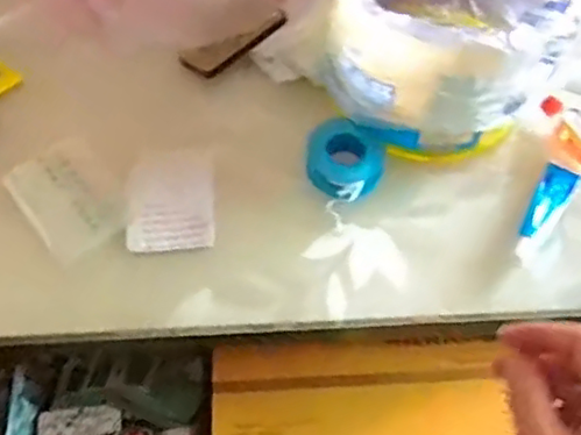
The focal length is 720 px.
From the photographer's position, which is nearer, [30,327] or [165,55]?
[30,327]

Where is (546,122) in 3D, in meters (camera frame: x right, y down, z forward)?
(0.181, -0.067, 0.506)

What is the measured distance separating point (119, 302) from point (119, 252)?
0.112 feet

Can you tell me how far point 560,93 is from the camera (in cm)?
53.2

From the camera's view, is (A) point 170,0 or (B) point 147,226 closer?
(B) point 147,226

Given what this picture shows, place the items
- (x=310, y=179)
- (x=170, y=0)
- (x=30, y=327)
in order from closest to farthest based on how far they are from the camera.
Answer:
(x=30, y=327)
(x=310, y=179)
(x=170, y=0)

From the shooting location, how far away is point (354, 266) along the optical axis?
456 millimetres

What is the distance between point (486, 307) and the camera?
437 millimetres

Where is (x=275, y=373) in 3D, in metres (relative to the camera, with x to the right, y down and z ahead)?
(-0.012, 0.126, 0.581)

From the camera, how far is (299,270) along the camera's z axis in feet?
1.496

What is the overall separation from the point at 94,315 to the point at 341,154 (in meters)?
0.188

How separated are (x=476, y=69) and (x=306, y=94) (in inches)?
5.85

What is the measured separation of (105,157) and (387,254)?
0.664 feet

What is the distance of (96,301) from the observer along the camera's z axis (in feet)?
1.456

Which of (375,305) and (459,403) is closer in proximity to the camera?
(375,305)

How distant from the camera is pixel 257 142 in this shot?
506mm

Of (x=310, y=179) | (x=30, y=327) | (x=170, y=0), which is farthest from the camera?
(x=170, y=0)

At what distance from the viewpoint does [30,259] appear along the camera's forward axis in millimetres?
454

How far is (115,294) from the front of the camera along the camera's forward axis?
446mm

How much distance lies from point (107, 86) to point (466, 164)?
0.853 feet

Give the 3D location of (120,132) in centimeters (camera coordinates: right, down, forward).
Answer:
(-11.8, -6.0, 50.8)

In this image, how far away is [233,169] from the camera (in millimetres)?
494

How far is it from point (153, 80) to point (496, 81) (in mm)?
244
